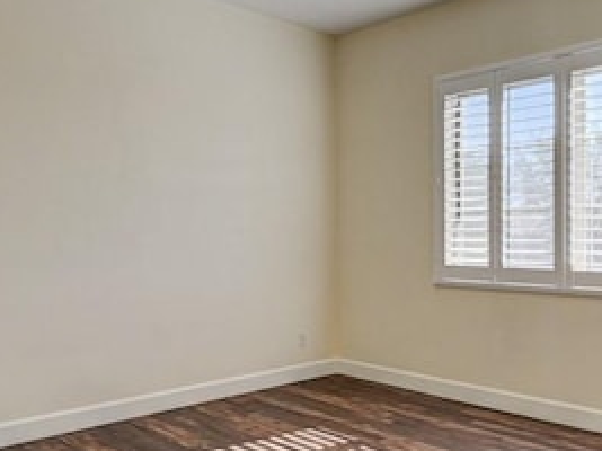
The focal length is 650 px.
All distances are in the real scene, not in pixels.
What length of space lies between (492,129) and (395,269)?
1.35m

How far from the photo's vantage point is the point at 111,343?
422cm

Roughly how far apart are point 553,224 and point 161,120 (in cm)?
279

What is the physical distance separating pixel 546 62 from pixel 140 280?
3136 millimetres

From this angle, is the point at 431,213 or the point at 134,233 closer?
the point at 134,233

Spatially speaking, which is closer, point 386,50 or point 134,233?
point 134,233

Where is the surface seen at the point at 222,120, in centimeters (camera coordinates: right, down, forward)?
(-63, -80, 496)

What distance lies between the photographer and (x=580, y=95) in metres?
4.40

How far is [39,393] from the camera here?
151 inches

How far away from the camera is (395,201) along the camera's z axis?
5454 mm

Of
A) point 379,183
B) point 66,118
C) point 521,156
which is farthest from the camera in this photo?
point 379,183

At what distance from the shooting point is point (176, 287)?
4.63 m

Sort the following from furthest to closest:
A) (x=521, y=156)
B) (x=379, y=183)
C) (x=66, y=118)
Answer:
1. (x=379, y=183)
2. (x=521, y=156)
3. (x=66, y=118)

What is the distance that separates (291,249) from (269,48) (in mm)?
1676

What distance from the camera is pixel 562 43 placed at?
14.7ft

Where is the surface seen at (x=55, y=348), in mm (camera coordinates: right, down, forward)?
(-1560, 776, 3920)

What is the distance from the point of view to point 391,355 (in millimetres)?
5444

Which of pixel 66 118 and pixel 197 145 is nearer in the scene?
pixel 66 118

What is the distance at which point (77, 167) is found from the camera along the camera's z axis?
4.05m

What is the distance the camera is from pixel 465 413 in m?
4.64

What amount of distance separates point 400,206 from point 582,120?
5.03ft

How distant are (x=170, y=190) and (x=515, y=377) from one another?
2.78m

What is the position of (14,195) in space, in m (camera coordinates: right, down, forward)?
(-1.73, -0.18, 3.74)
